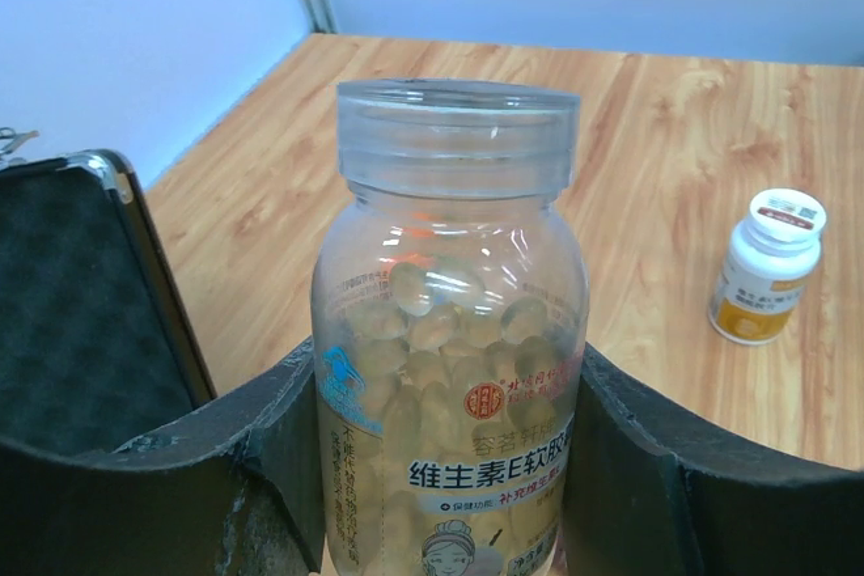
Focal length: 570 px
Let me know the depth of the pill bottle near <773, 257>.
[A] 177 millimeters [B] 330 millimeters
B
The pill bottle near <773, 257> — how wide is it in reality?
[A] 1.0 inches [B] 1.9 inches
B
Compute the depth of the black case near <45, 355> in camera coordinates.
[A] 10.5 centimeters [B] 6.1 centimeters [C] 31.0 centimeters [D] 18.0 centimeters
C
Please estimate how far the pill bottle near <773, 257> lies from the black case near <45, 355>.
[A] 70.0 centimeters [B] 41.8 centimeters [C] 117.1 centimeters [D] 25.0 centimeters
B
